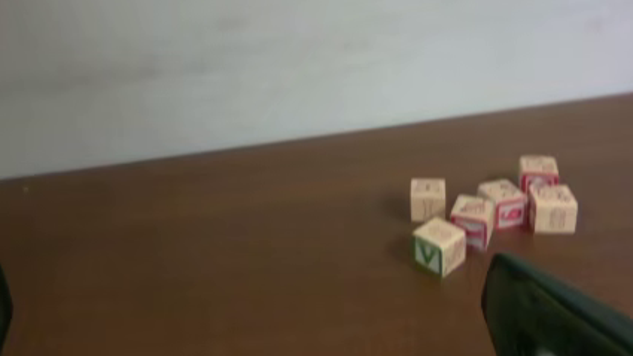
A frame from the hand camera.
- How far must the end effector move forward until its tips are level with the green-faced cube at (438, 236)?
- 23.4 cm
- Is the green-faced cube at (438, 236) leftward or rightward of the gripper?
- Right
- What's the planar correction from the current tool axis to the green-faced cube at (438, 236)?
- Right: 15.2 cm; down: 18.8 cm
